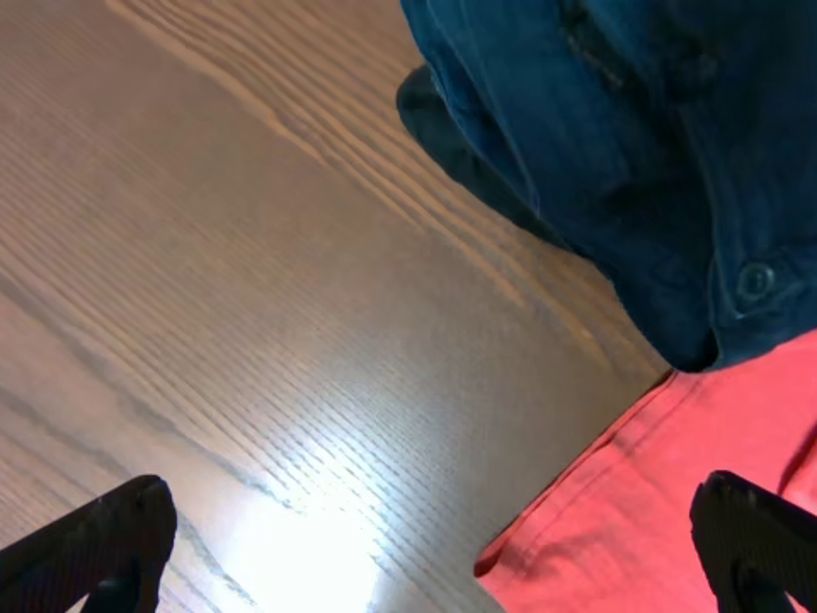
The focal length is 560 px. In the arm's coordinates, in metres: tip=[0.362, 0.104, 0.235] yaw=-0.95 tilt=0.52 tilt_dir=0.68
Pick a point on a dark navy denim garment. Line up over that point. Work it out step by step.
Dark navy denim garment: at (727, 138)
Spot straight below the gripper: (447, 388)
Offset right in the image ≈ 0.113 m
Offset up in the image ≈ 0.110 m
Image right, in the arm's axes = (cos(yaw), sin(yaw)) = (cos(-0.95), sin(-0.95)) = (0.582, -0.813)
Image up, in the arm's axes = (-sin(yaw), cos(yaw)) = (0.813, 0.582)
Move = offset right × image right + offset up × image up = 0.113 × (0.582, -0.813) + 0.110 × (0.813, 0.582) = (0.155, -0.028) m
Goal = tip + move = (0.362, 0.104) + (0.155, -0.028) = (0.517, 0.076) m
Distance to move = √(0.155² + (-0.028)²) = 0.158 m
Lined up before the move (within 0.02 m)? 0.158 ≥ 0.02, so no
